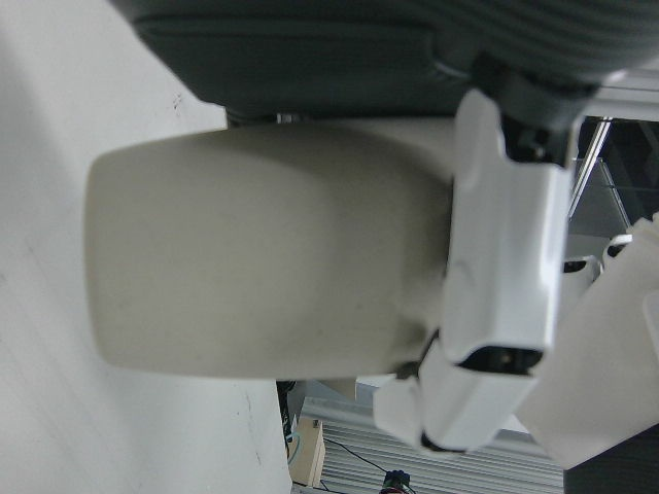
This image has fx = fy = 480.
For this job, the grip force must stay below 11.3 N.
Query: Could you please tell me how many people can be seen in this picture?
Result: There are no people visible in the picture.
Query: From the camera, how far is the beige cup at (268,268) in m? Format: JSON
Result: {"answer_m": 0.097}
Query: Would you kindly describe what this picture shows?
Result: A close-up shows a smooth beige object, which looks like a cup on its side, next to white and black robot finger parts, with a pale surface on the left and ridged metal in the background.
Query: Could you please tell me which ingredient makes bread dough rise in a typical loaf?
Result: Yeast.
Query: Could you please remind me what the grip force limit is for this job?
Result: The grip force must stay below 11.3 N.
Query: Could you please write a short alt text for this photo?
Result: A robot hand with white and black finger parts beside a smooth, pale object above a light surface.
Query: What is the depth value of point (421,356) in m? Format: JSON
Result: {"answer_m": 0.104}
